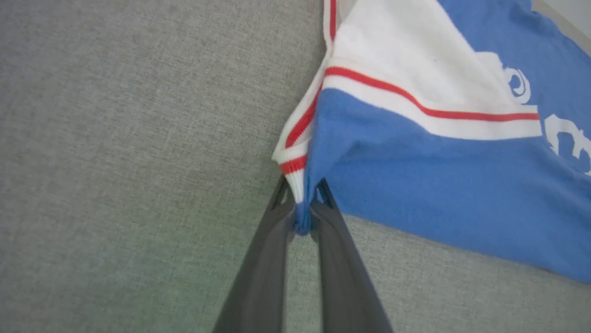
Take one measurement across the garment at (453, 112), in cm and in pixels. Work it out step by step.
True size ≈ 12.1 cm
Edges: (432, 239), (466, 41)
Apparent size = √((466 - 432)² + (239 - 41)²) = 201 px
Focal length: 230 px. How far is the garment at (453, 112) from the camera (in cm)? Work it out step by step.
Distance from the camera = focal length × true size / apparent size = 230 × 12.1 / 201 = 13.8 cm
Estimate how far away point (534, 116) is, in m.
0.15
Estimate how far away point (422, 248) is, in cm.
13.0
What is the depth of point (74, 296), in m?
0.09
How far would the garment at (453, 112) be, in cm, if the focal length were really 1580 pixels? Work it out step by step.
Distance from the camera = focal length × true size / apparent size = 1580 × 12.1 / 201 = 95.1 cm
